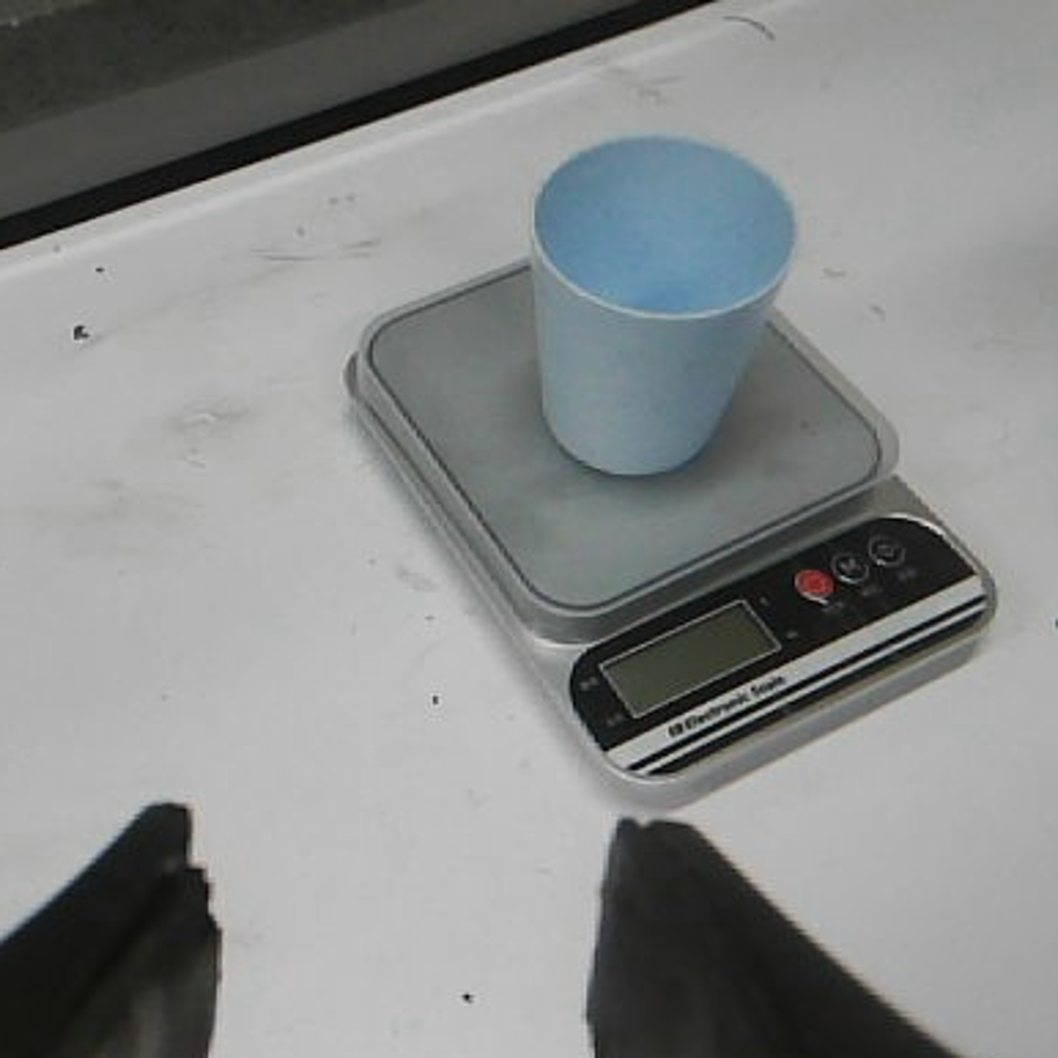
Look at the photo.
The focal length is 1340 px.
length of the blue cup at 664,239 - 99 millimeters
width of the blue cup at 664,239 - 66 millimeters
